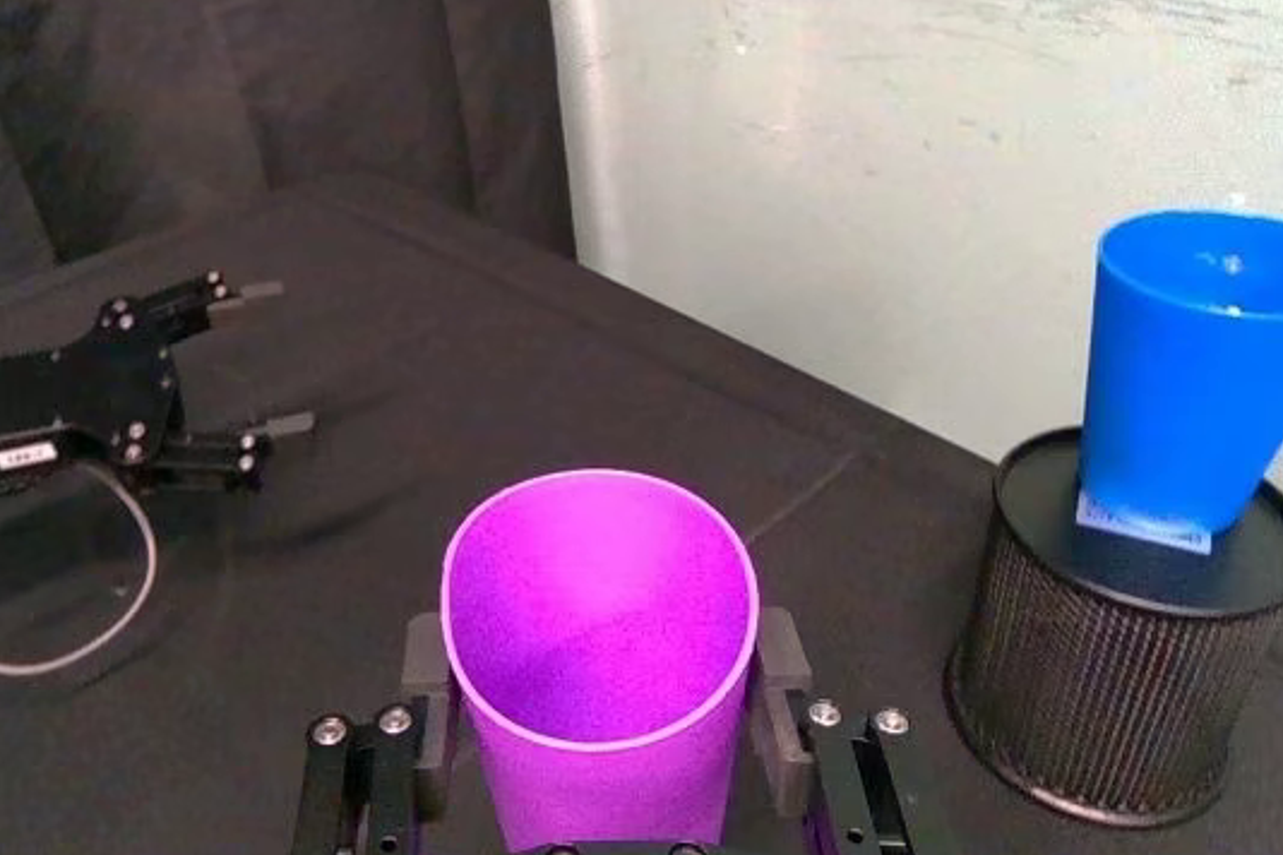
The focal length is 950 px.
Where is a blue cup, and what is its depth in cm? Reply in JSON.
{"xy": [1188, 380], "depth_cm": 24.7}
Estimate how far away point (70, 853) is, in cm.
33.3
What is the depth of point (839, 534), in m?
0.424
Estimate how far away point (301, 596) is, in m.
0.428
